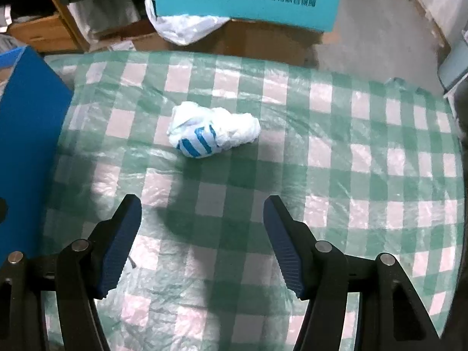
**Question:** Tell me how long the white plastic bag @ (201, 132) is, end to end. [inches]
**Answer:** Judging from the image, the white plastic bag @ (201, 132) is about 3.4 inches long.

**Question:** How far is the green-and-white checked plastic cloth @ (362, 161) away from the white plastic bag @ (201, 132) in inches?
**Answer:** The green-and-white checked plastic cloth @ (362, 161) and the white plastic bag @ (201, 132) sit about 7.9 inches from each other.

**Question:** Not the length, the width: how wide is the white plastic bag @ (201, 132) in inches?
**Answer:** The span of the white plastic bag @ (201, 132) from edge to edge is 1.9 inches.

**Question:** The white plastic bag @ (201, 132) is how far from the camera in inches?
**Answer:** The range from the camera to the white plastic bag @ (201, 132) is 8.7 inches.

